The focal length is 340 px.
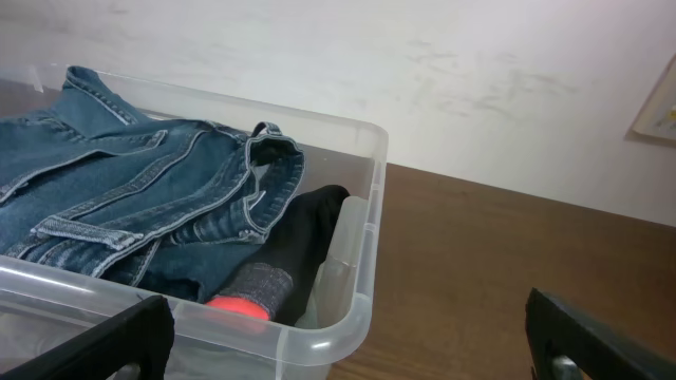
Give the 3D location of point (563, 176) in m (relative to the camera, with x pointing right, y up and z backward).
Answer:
(0.386, 0.020, -0.574)

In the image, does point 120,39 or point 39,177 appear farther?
point 120,39

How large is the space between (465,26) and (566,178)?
306 millimetres

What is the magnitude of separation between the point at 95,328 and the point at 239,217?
16.2 centimetres

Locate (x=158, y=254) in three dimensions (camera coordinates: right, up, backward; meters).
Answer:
(-0.102, -0.039, -0.199)

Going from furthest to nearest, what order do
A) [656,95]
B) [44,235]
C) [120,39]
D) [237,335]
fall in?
[120,39] → [656,95] → [44,235] → [237,335]

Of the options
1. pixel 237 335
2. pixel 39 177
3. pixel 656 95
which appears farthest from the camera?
pixel 656 95

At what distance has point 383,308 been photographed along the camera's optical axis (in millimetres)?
321

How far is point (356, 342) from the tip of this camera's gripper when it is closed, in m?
0.052

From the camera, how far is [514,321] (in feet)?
1.086

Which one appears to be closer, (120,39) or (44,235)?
(44,235)

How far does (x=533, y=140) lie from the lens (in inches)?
21.96

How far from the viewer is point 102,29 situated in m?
0.620

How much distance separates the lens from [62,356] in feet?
0.205

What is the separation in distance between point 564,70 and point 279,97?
0.456 metres

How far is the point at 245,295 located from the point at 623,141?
614 mm

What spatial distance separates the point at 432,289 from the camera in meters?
0.353

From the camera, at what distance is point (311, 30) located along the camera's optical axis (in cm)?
55.8

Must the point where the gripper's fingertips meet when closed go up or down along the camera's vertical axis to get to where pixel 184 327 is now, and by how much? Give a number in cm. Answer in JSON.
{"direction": "down", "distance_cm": 1.8}

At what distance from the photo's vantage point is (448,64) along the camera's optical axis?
536 mm

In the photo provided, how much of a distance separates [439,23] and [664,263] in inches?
18.32

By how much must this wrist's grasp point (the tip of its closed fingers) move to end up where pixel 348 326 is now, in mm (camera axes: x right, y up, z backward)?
(5, -21, -43)

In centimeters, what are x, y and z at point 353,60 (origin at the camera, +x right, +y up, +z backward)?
(3.0, 21.2, -56.6)

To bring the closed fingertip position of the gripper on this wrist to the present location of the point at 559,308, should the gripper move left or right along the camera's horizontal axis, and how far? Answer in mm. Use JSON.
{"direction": "right", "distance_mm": 53}

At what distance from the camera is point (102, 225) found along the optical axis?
0.638 ft

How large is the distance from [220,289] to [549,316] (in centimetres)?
17.6

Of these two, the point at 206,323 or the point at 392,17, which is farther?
the point at 392,17
